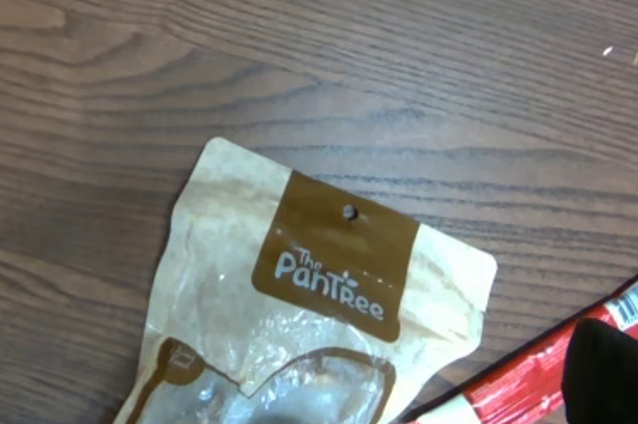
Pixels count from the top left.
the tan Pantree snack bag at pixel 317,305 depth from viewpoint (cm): 24.5
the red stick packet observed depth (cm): 26.6
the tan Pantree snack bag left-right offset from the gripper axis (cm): right: 2.4
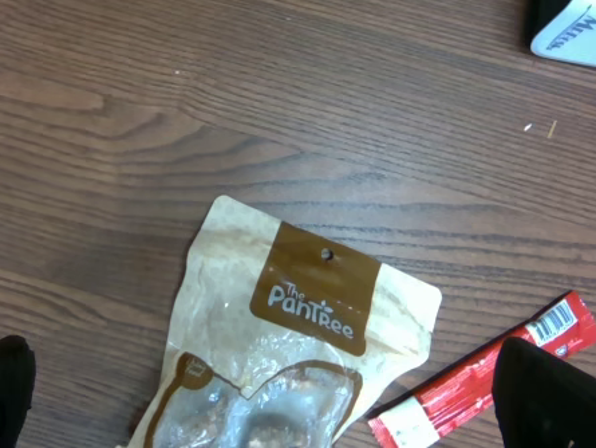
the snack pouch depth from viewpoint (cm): 24.3
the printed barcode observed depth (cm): 27.4
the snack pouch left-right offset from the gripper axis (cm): right: 2.5
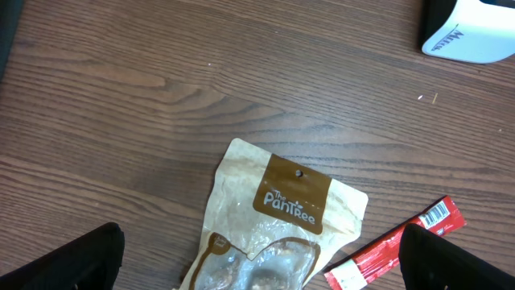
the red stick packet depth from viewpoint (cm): 26.6
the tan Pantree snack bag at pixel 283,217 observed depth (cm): 24.5
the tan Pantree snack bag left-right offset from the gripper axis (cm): right: 2.4
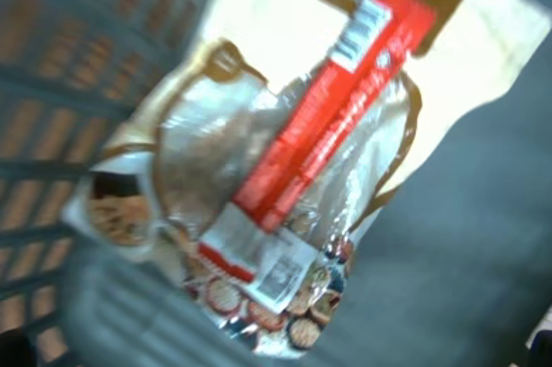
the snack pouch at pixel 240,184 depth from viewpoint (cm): 22.9
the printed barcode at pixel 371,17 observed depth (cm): 21.7
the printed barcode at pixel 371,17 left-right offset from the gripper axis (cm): right: 4.6
